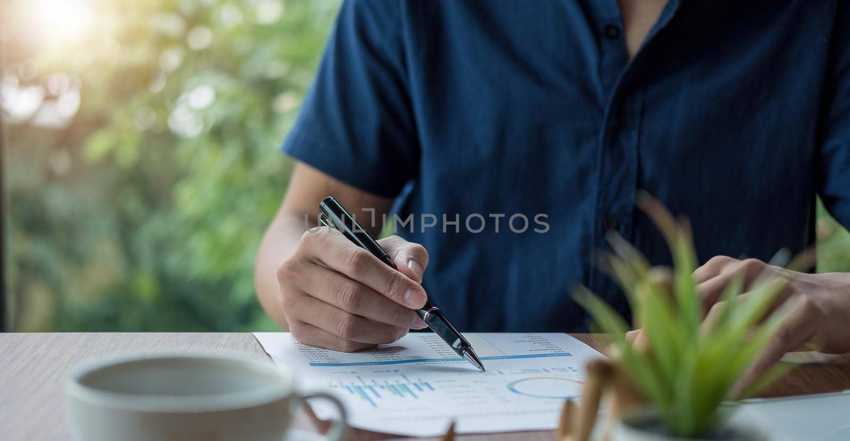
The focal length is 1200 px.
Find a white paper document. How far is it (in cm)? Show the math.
Position in the image: (443, 381)
Endpoints: (272, 358), (580, 383)
Span in pixels = sqrt((580 - 272)^2 + (383 - 358)^2) = 309 px
Physical span ≈ 22.0 cm
Distance from the camera = focal length * physical span / span in pixels = 1200 * 22.0 / 309 = 85.4 cm
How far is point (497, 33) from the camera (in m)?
1.20
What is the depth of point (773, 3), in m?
1.18
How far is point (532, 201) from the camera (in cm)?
118.3
